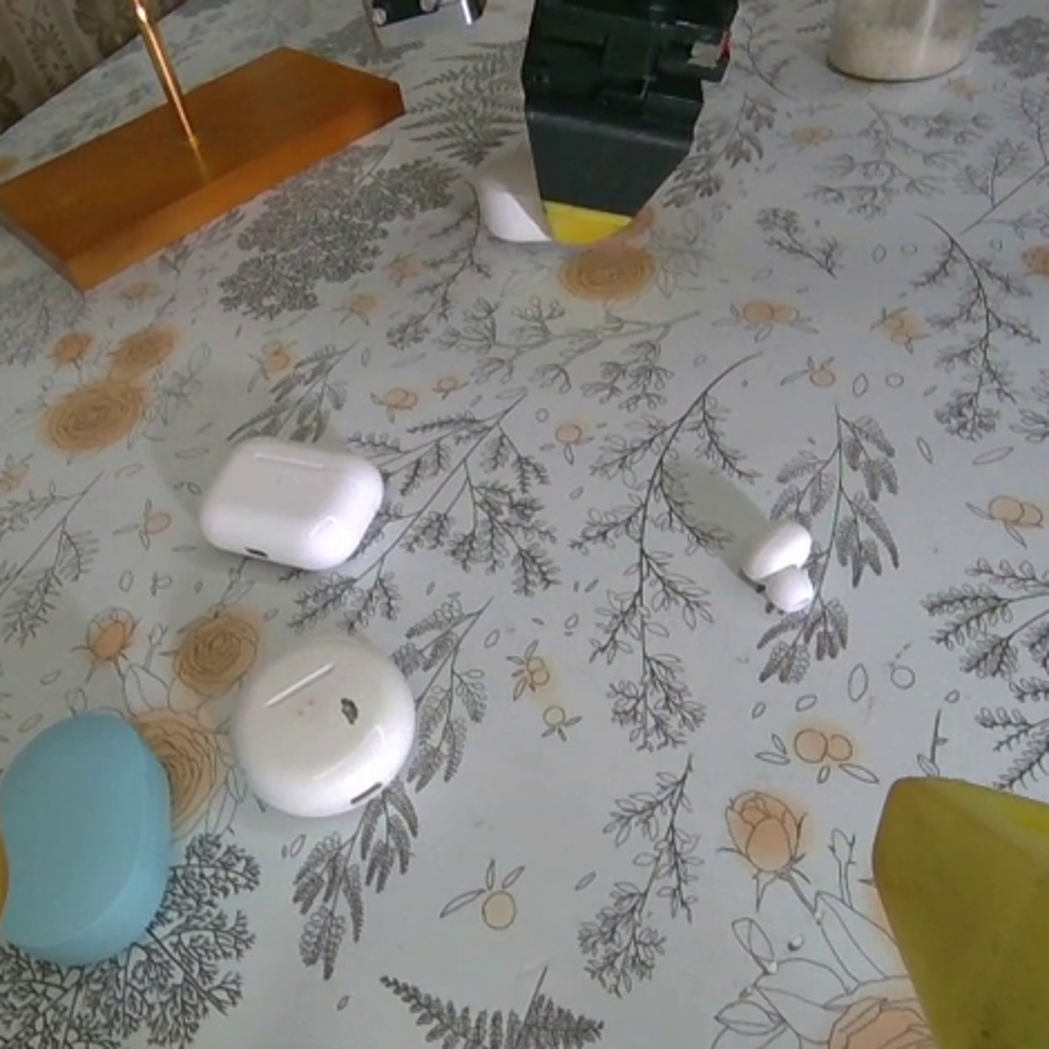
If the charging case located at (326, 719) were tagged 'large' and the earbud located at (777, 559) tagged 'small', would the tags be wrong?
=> No
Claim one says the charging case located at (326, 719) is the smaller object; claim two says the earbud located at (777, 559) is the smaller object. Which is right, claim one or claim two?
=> Claim two
